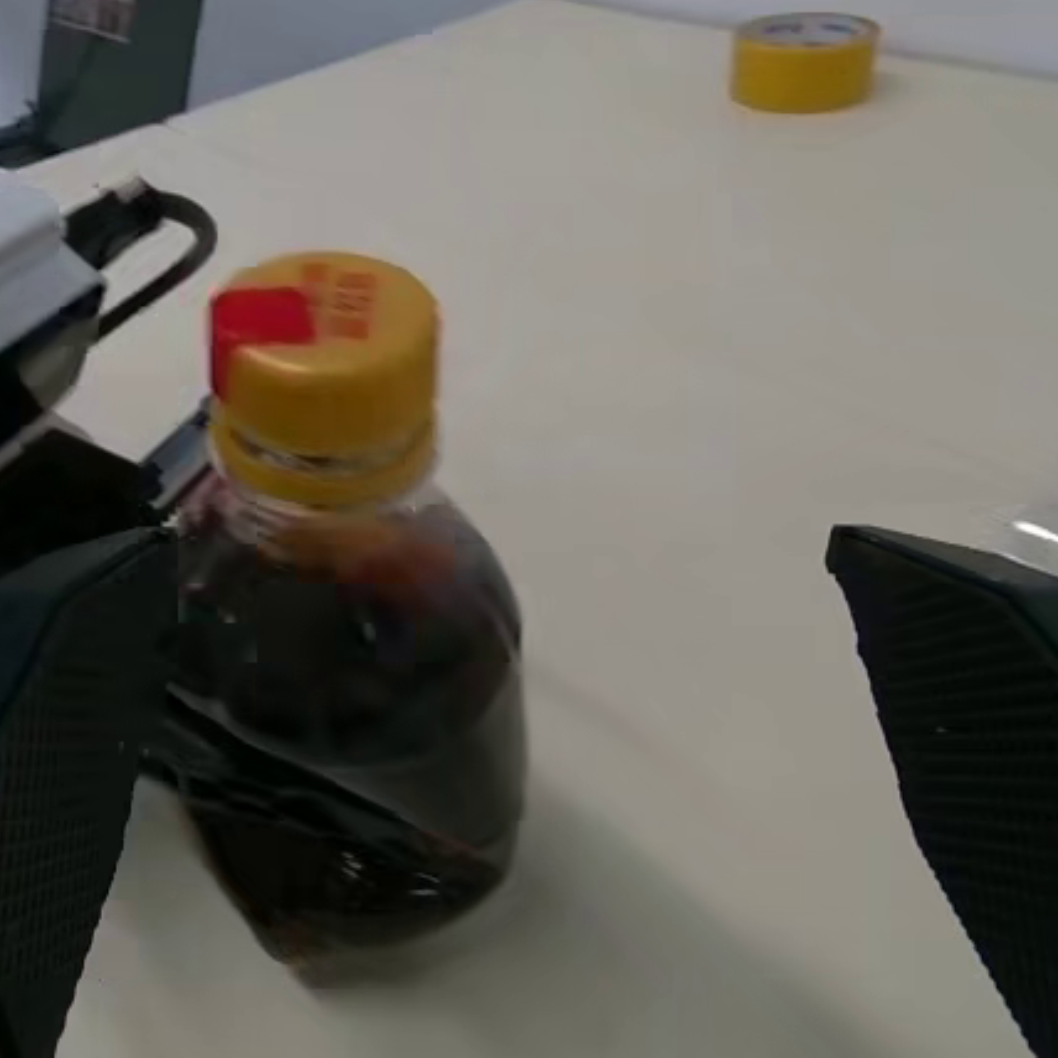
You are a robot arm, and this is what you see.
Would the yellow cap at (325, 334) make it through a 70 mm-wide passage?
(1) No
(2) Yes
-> 2
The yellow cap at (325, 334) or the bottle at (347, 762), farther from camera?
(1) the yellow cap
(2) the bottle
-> 2
